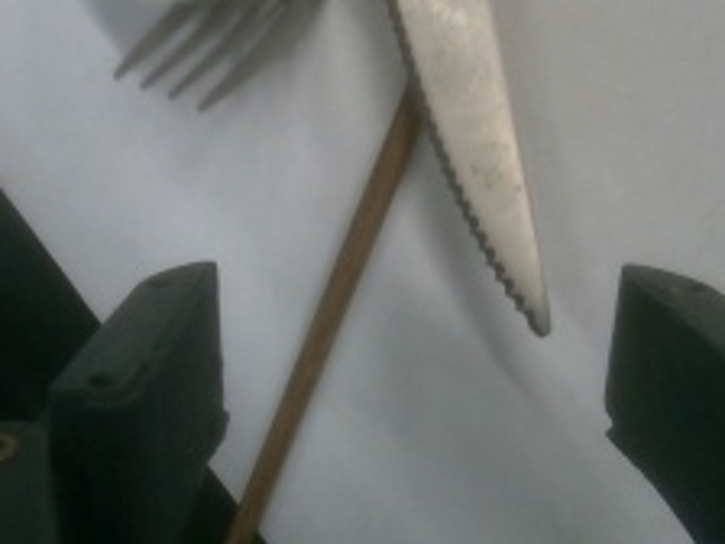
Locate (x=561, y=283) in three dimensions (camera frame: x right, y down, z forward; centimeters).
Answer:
(3.9, 0.2, 13.8)

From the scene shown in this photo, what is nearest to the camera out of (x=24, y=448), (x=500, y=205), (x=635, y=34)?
(x=24, y=448)

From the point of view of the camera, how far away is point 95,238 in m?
0.139

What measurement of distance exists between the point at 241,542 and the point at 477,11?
0.353 ft

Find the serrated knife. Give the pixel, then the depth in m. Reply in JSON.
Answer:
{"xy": [461, 82], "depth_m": 0.122}

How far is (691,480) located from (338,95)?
9.3 centimetres

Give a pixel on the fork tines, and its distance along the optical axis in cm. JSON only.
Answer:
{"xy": [208, 27], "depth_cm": 12.7}

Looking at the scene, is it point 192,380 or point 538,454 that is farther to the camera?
point 538,454

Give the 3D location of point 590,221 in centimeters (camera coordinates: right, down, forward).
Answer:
(4.5, -1.0, 13.8)

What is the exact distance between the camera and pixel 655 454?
0.089 metres

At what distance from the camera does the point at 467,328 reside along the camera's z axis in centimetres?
13.7

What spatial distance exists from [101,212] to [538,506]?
10.3 centimetres

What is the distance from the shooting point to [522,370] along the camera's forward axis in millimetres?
137

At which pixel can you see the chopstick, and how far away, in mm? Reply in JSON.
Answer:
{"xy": [354, 263], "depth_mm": 137}

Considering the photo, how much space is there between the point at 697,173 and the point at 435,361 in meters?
0.063

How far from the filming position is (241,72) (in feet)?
0.450

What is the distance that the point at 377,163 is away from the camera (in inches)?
5.41

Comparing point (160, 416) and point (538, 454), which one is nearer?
point (160, 416)

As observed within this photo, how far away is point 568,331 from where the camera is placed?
13.7 cm

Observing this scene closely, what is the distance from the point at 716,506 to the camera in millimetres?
77
